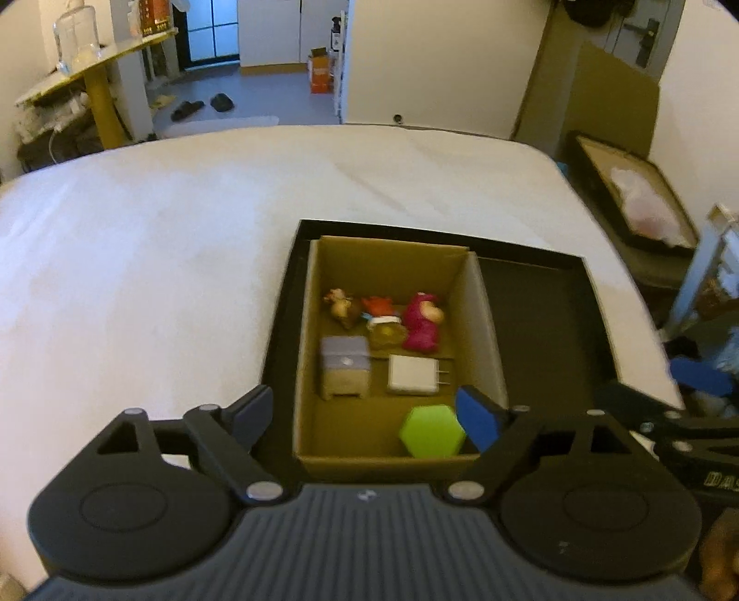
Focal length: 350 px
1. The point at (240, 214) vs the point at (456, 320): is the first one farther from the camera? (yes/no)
yes
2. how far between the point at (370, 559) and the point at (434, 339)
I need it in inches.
11.6
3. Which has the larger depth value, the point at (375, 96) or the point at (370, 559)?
point at (375, 96)
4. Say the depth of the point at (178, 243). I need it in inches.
16.9
